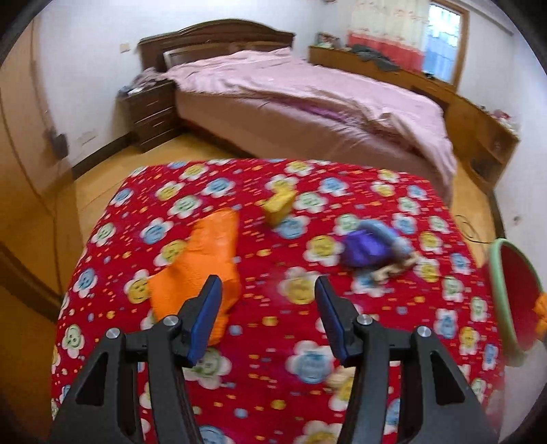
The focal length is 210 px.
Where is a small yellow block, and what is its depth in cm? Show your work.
Pixel: (278, 207)
Opposite edges: (265, 220), (295, 190)
Apparent size = sqrt((295 - 265)^2 + (220 - 190)^2) = 42 px
Real size ≈ 4.8 cm
Distance from the camera = focal length * real size / apparent size = 210 * 4.8 / 42 = 24.0 cm
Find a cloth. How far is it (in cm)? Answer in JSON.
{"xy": [272, 379], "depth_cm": 13.4}
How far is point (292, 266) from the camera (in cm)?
20.4
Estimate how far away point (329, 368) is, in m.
0.139
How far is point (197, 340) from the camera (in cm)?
7.2
